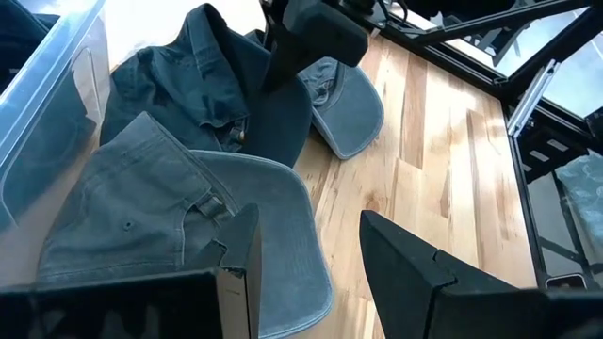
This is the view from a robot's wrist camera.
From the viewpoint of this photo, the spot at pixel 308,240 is 0.302 metres away.
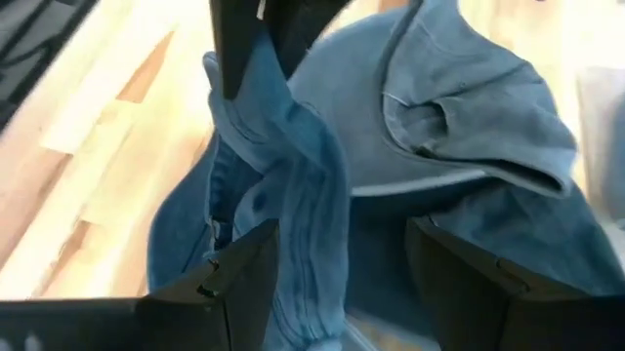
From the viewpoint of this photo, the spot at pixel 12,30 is 0.379 metres away.
